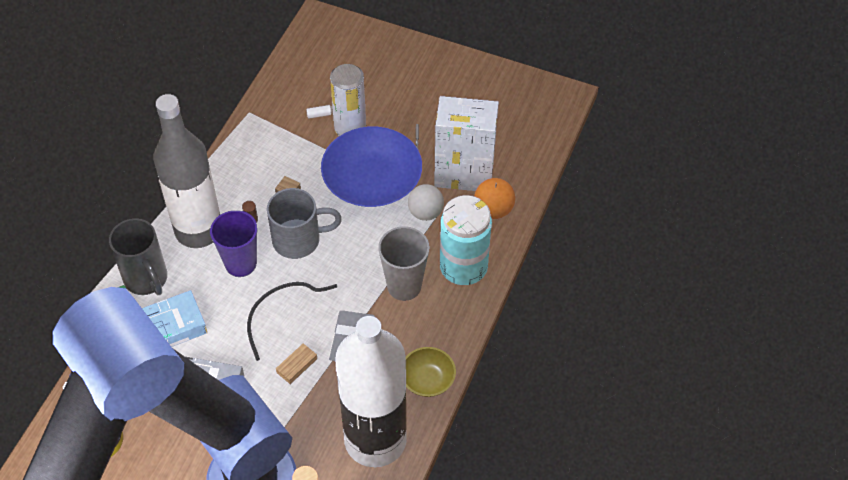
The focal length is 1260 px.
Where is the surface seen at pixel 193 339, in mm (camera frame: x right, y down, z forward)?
(-341, 147, 1856)

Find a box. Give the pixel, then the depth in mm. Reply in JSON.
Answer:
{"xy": [177, 318], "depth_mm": 1843}

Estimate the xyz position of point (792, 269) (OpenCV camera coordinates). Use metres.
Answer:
(0.784, 0.063, 2.673)

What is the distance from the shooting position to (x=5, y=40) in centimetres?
303.3

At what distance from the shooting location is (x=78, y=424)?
1.256 metres

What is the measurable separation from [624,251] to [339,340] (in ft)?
3.332

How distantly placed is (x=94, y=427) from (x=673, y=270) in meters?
1.658

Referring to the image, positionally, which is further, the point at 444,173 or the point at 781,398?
the point at 781,398

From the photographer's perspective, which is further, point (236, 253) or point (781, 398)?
point (781, 398)

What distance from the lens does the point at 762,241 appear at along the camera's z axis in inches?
106.83

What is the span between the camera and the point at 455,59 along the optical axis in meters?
2.176

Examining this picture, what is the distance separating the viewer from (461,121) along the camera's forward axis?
6.217ft

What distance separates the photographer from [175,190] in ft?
5.985

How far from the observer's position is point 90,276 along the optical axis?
265.4cm

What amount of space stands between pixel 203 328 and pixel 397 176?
15.96 inches

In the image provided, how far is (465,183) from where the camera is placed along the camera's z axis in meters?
2.002

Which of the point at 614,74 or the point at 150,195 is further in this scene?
the point at 614,74

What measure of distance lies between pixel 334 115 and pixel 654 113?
111.2cm
